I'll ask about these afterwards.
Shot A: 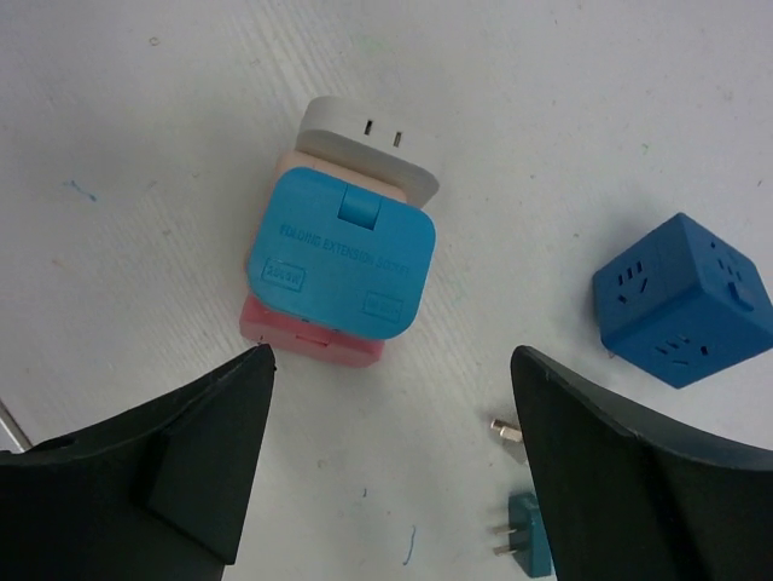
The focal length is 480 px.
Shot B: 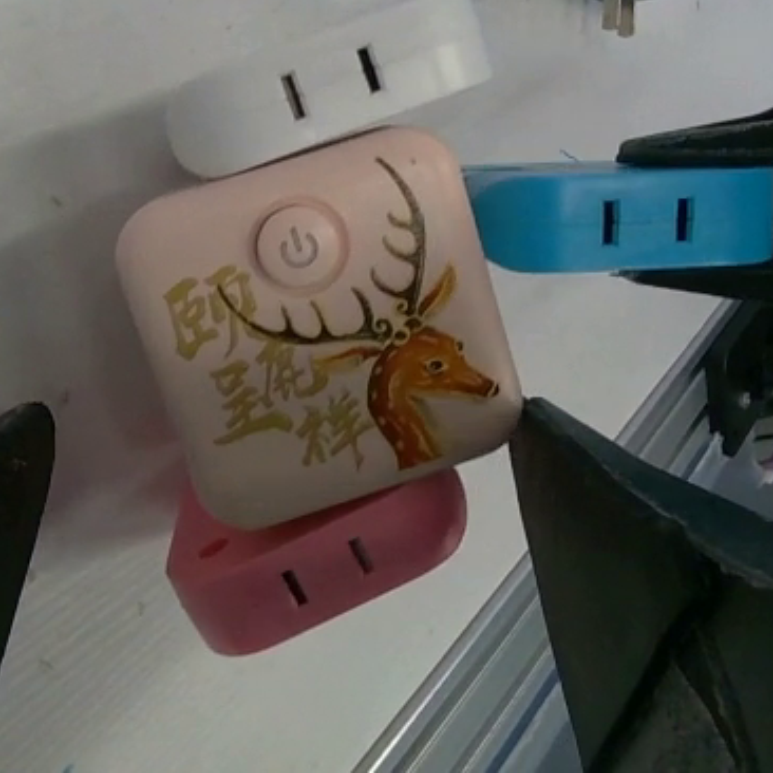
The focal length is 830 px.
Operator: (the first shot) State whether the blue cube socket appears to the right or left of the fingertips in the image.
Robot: right
